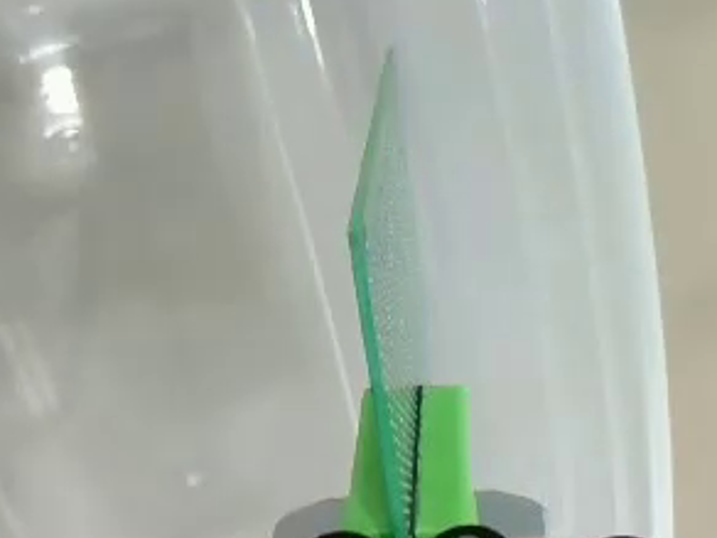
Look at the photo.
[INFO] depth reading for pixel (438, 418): 0.137 m
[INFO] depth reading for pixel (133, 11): 0.233 m
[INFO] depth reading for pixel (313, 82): 0.260 m
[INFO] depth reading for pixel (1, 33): 0.220 m
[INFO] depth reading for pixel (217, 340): 0.272 m
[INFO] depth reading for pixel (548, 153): 0.210 m
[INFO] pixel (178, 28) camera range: 0.239 m
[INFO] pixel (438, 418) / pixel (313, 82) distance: 0.149 m
